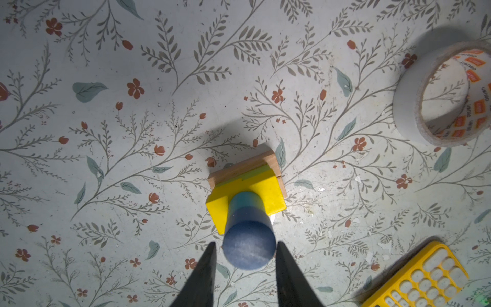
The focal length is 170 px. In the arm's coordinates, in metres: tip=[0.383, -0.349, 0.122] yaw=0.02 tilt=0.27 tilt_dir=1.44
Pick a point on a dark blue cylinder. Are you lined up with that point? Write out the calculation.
Dark blue cylinder: pixel (248, 247)
Spot straight below the gripper: (244, 252)
Gap right in the picture ≈ 0.002 m
Gap up in the picture ≈ 0.003 m
Picture right, in the arm's axes = (cos(yaw), sin(yaw)) = (cos(0.02), sin(0.02)) = (1.000, 0.020)
Picture up, in the arm's axes = (-sin(yaw), cos(yaw)) = (-0.020, 1.000)
Move = gap right * picture right + gap up * picture up = 0.002 * (1.000, 0.020) + 0.003 * (-0.020, 1.000) = (0.002, 0.003) m
Target = tip + move = (0.383, -0.349) + (0.002, 0.003) = (0.385, -0.346) m
Length of the move = sqrt(0.002^2 + 0.003^2) = 0.004 m
Lined up (within 0.02 m)? 0.004 < 0.02, so yes
